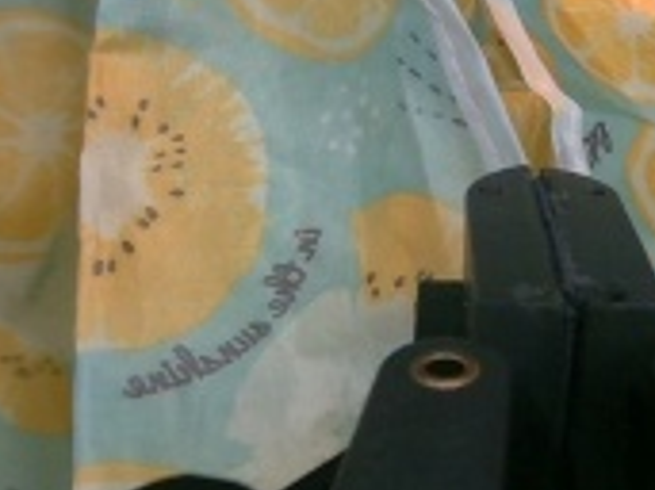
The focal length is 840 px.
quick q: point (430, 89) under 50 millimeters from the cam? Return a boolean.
false
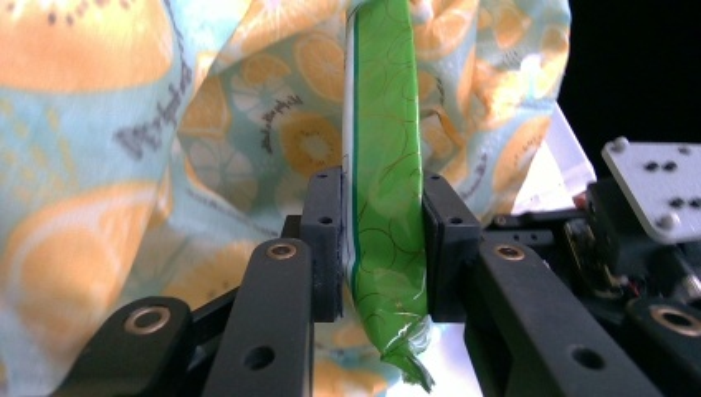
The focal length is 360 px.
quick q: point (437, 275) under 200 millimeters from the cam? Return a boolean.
true
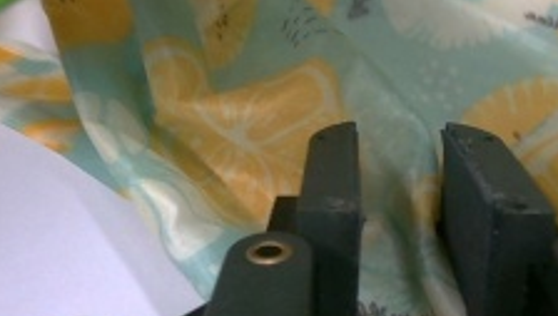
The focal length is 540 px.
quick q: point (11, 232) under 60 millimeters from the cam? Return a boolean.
false
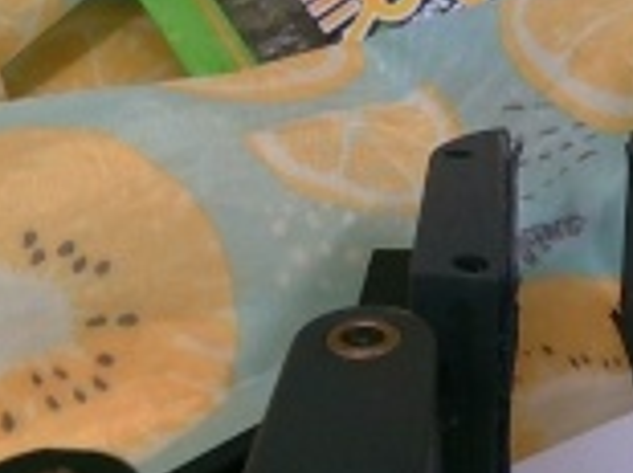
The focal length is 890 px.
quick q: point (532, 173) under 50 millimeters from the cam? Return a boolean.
false
